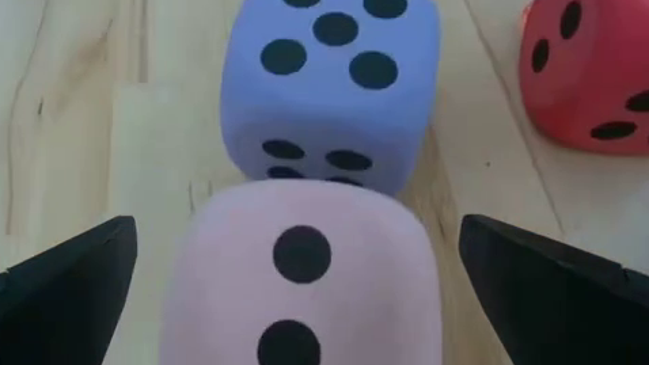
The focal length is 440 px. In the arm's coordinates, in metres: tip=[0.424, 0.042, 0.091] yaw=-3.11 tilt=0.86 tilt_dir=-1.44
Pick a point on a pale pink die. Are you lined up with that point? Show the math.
Pale pink die: at (289, 289)
Spot straight below the gripper: (308, 259)
Offset right in the picture: about -0.005 m
Offset up in the picture: about -0.008 m
Picture right, in the arm's axes = (cos(yaw), sin(yaw)) = (cos(-3.11), sin(-3.11)) = (-1.000, -0.032)
Picture up, in the arm's axes = (-sin(yaw), cos(yaw)) = (0.032, -1.000)
Move = offset right * picture right + offset up * picture up = -0.005 * (-1.000, -0.032) + (-0.008) * (0.032, -1.000) = (0.005, 0.008) m
Target = tip + move = (0.424, 0.042) + (0.005, 0.008) = (0.429, 0.050) m
Distance to move = sqrt(0.005^2 + 0.008^2) = 0.009 m
Lined up (within 0.02 m)? 0.009 < 0.02, so yes
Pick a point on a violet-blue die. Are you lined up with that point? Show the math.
Violet-blue die: at (330, 59)
Spot straight below the gripper: (308, 259)
Offset right in the picture: about 0.012 m
Offset up in the picture: about 0.075 m
Picture right, in the arm's axes = (cos(yaw), sin(yaw)) = (cos(-3.11), sin(-3.11)) = (-1.000, -0.032)
Picture up, in the arm's axes = (-sin(yaw), cos(yaw)) = (0.032, -1.000)
Move = offset right * picture right + offset up * picture up = 0.012 * (-1.000, -0.032) + 0.075 * (0.032, -1.000) = (-0.010, -0.075) m
Target = tip + move = (0.424, 0.042) + (-0.010, -0.075) = (0.414, -0.033) m
Distance to move = sqrt((-0.010)^2 + (-0.075)^2) = 0.076 m
Lined up (within 0.02 m)? 0.076 >= 0.02, so no
